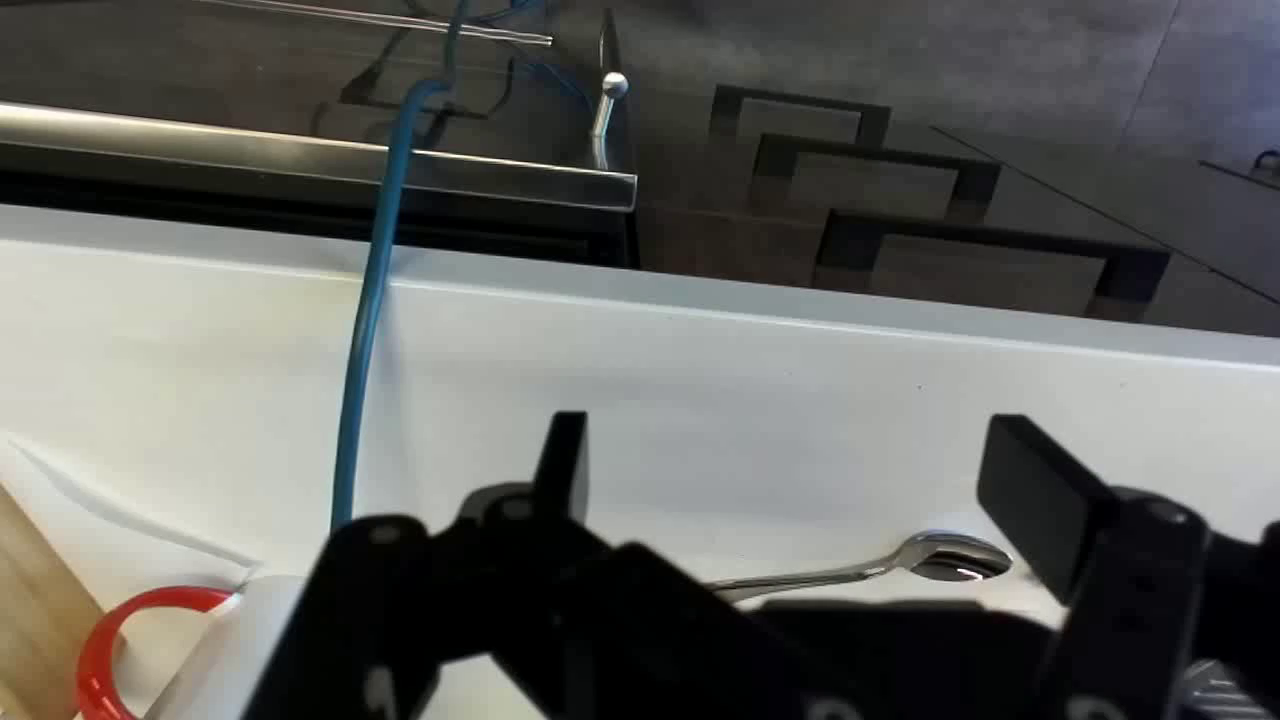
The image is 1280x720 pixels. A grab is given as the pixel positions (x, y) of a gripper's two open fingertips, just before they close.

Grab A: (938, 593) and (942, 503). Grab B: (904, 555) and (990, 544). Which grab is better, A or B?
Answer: A

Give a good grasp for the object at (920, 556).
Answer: [[942, 594], [961, 500]]

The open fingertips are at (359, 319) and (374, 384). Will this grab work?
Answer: No

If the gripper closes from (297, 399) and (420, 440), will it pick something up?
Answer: Yes

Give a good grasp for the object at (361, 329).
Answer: [[328, 346], [405, 359]]

